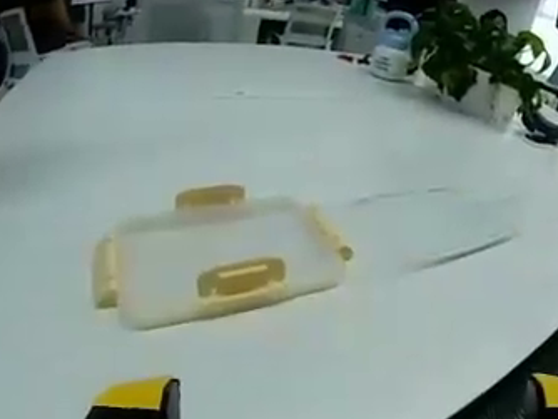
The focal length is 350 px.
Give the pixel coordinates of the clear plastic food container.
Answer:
[219,257]

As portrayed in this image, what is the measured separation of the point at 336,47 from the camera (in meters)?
2.992

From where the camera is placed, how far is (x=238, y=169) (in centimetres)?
39.3

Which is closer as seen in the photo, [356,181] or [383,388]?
[383,388]

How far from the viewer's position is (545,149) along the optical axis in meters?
0.690

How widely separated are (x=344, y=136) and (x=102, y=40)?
12.231 ft

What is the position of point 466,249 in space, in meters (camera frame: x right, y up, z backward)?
(0.185, -0.040, -0.314)

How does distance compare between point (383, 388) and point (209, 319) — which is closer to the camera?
point (383, 388)

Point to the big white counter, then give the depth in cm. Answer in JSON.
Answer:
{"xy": [343, 147], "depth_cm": 48.1}

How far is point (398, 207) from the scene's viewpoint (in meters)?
0.364

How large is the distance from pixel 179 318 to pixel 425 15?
37.49 inches

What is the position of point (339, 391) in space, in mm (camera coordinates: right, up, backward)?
(31, -106, -185)

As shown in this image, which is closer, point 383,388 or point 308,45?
point 383,388

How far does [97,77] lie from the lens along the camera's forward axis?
2.213 feet

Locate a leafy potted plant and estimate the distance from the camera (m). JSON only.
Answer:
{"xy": [481, 60], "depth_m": 0.685}

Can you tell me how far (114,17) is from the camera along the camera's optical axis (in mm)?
2972

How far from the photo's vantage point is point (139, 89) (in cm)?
61.0

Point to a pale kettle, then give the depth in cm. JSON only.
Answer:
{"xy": [393, 49], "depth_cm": 91.7}

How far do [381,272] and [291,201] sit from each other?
0.118 meters

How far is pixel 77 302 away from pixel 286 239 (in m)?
0.178

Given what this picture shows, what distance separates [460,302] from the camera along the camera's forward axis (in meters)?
0.253
